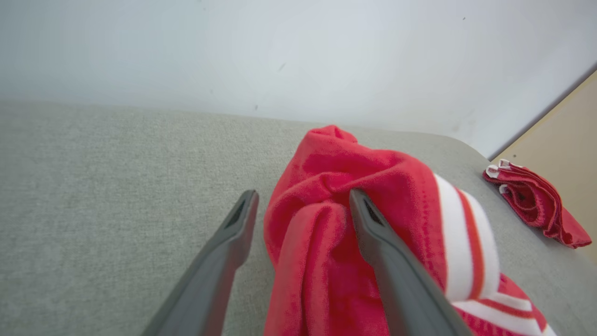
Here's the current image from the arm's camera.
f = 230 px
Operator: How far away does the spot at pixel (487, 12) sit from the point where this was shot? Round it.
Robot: Close to 50 centimetres.
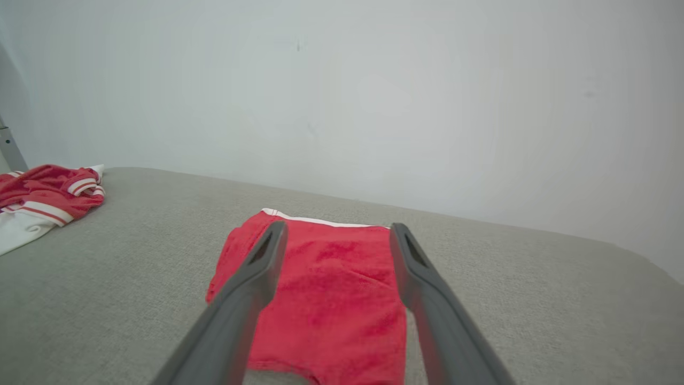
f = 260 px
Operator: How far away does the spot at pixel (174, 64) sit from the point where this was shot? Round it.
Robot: Close to 64 centimetres.
